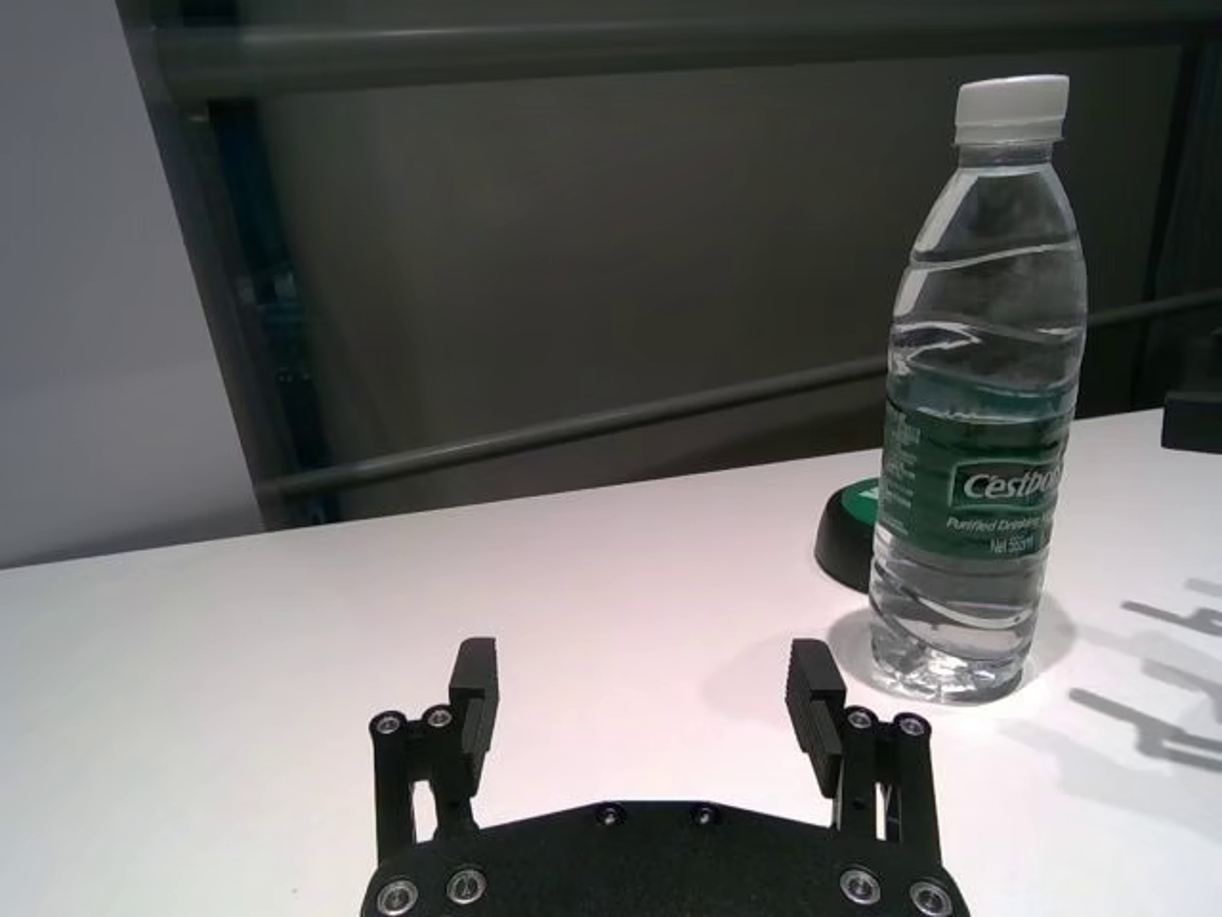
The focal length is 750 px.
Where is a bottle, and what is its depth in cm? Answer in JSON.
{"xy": [990, 300], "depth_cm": 24.5}
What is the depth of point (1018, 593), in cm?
27.9
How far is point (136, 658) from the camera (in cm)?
37.9
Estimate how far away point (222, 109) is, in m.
0.689
